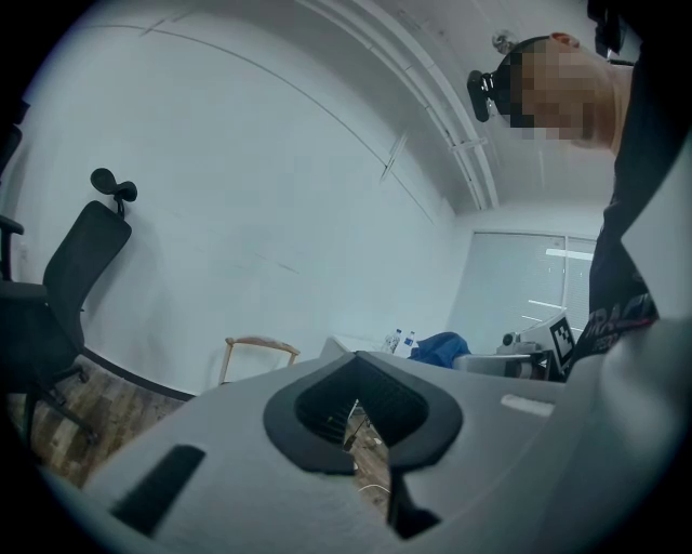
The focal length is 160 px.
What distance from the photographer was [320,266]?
3.374 ft

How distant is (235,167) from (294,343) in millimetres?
1112

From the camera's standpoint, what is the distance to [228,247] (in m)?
0.730

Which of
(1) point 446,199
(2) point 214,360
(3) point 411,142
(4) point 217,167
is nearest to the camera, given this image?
(4) point 217,167

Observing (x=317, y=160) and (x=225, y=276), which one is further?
(x=317, y=160)

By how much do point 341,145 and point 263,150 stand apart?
53.5cm

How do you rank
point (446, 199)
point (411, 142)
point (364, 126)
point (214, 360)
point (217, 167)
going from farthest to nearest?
point (446, 199)
point (411, 142)
point (364, 126)
point (214, 360)
point (217, 167)

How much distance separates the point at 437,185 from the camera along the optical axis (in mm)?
1634

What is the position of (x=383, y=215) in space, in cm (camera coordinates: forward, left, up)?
(124.7, -26.5, 47.9)

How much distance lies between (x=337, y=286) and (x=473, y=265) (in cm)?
157.5

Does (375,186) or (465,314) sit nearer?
(375,186)

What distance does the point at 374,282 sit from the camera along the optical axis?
4.222ft

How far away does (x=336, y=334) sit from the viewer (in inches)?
45.96

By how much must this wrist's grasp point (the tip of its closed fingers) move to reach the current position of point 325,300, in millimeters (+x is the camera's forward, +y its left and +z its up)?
(972, 171, -113)

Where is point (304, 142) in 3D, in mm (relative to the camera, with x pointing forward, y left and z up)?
(837, 288, 839)

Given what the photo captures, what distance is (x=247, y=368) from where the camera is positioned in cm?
84.6

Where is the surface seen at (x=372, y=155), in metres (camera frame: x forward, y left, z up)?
(1.121, -0.177, 0.960)

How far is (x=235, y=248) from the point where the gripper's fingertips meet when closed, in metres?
0.909

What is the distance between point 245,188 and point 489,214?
2498 mm

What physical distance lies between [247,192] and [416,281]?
158.5cm

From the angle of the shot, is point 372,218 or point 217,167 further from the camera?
point 372,218

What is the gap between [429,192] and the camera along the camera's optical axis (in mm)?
1560

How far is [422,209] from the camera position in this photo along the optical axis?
151.3 cm

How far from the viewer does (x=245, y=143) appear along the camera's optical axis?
0.665 m

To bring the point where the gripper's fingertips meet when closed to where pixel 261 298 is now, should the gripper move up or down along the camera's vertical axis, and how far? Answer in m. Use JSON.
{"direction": "down", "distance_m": 0.075}

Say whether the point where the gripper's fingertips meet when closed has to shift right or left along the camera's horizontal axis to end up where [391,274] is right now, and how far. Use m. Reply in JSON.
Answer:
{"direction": "right", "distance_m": 0.352}

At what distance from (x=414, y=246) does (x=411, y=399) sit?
1594mm
